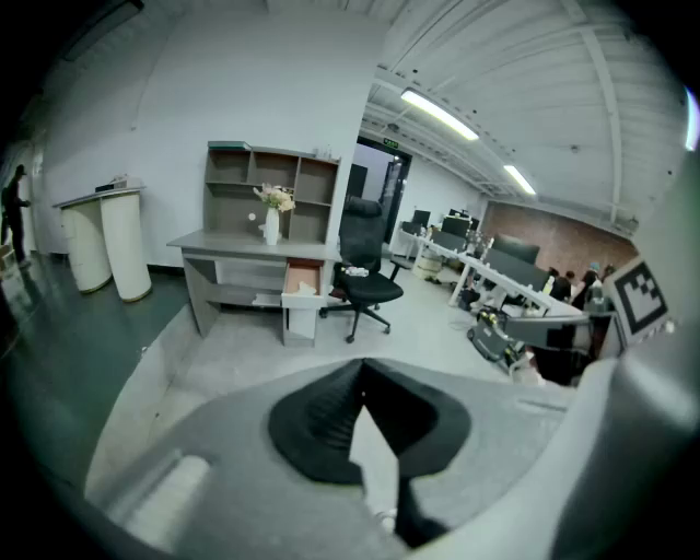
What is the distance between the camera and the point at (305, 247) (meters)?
0.978 meters
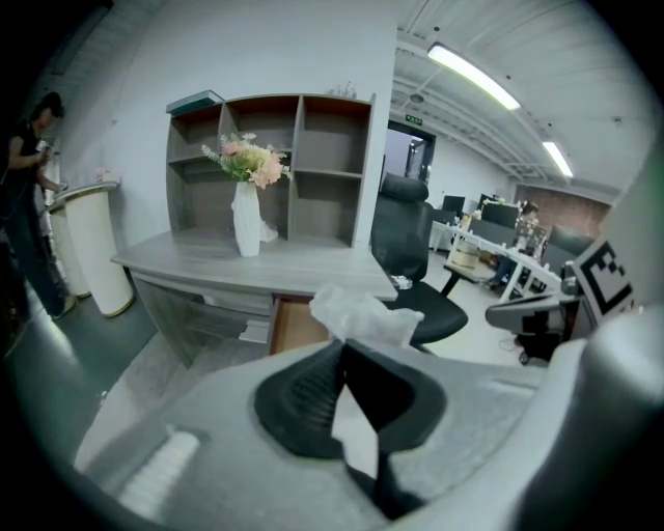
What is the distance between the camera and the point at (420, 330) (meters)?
0.607 meters
